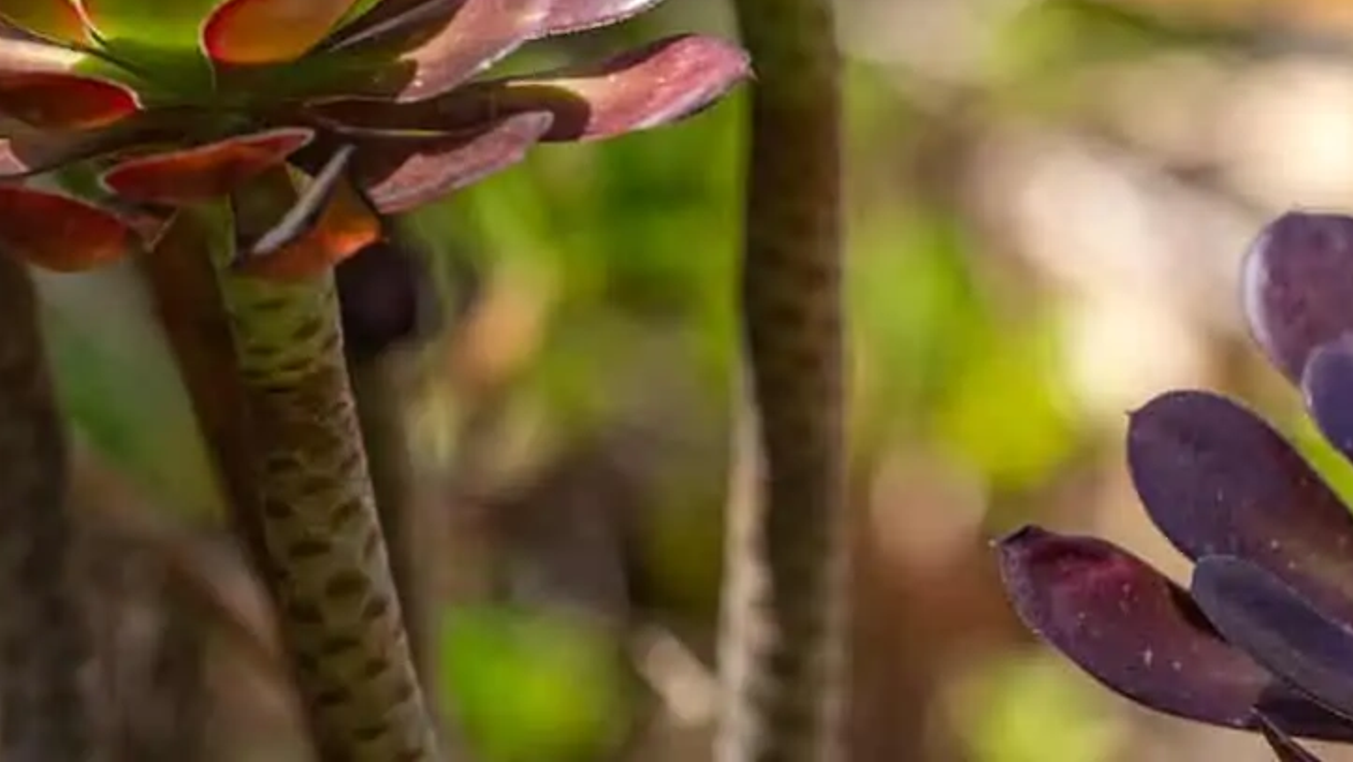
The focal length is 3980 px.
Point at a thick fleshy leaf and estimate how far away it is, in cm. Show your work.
Position in the image: (567, 94)
Edge pixels: (317, 117), (747, 72)
Span in pixels = sqrt((747 - 317)^2 + (117 - 72)^2) = 432 px
Actual span: about 5.9 cm
Distance from the camera = focal length * actual span / span in pixels = 3980 * 5.9 / 432 = 54.4 cm
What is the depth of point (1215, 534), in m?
0.582
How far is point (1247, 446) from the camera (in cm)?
58.8
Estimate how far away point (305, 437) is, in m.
0.555
